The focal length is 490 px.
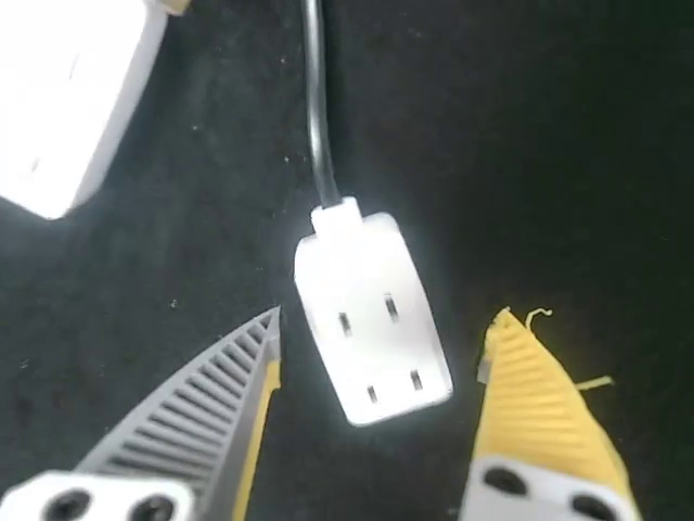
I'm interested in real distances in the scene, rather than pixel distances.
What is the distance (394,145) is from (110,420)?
0.397 ft

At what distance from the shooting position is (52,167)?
0.103 metres

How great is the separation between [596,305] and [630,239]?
0.069ft

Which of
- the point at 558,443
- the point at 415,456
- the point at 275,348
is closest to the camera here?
the point at 558,443

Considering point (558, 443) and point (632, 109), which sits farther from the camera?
point (632, 109)

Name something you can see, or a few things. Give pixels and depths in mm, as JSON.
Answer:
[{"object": "larger white block", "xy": [65, 98], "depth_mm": 97}, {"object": "white outlet socket", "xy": [374, 326], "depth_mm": 119}]

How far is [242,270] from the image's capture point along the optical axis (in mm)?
135

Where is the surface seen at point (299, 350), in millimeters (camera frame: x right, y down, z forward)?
(-10, 28, 146)

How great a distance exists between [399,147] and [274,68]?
35 millimetres

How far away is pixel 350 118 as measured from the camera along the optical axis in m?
0.120

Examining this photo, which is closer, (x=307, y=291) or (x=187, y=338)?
(x=307, y=291)

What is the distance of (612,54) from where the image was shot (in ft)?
0.377

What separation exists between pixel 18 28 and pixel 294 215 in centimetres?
6.9

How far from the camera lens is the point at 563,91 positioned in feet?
0.387

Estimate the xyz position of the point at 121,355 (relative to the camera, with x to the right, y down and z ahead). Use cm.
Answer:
(-6.3, 3.0, 14.6)

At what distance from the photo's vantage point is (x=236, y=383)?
101mm

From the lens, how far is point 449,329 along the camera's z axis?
14.3 cm

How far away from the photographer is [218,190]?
0.415 feet
